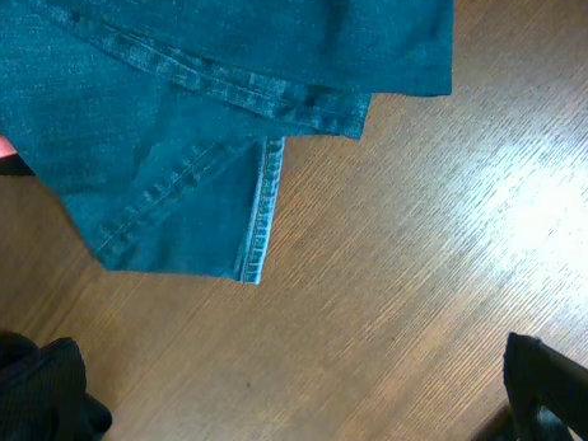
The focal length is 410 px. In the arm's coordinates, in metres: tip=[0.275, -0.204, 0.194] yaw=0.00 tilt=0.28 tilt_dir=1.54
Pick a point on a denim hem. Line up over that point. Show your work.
Denim hem: at (260, 230)
Going straight down, the gripper lands at: (279, 218)
Offset right in the picture ≈ -0.013 m
Offset up in the picture ≈ -0.007 m
Picture right, in the arm's axes = (cos(yaw), sin(yaw)) = (cos(0.00), sin(0.00)) = (1.000, 0.000)
Picture up, in the arm's axes = (-sin(yaw), cos(yaw)) = (0.000, 1.000)
Move = offset right × picture right + offset up × picture up = -0.013 × (1.000, 0.000) + (-0.007) × (0.000, 1.000) = (-0.013, -0.007) m
Goal = tip + move = (0.275, -0.204) + (-0.013, -0.007) = (0.262, -0.211) m
Length of the move = √((-0.013)² + (-0.007)²) = 0.015 m
Lined up before the move (within 0.02 m)? 0.015 < 0.02, so yes
